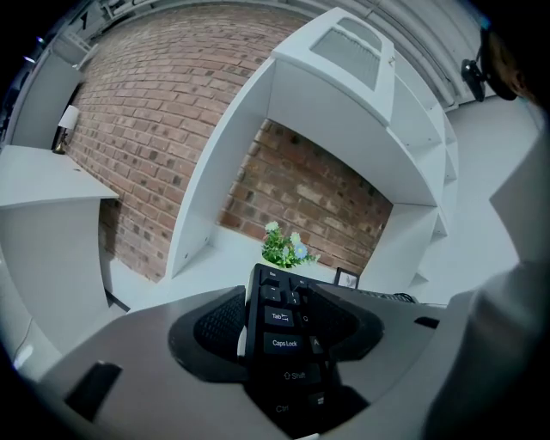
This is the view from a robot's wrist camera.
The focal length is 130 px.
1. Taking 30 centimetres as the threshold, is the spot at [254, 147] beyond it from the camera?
Yes.
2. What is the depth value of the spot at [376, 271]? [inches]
18.4 inches.
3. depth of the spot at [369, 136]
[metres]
0.263 metres.
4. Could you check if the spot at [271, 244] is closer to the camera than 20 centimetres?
No.
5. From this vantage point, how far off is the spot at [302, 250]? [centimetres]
29.3 centimetres.
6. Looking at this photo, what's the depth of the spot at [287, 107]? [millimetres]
309 millimetres.
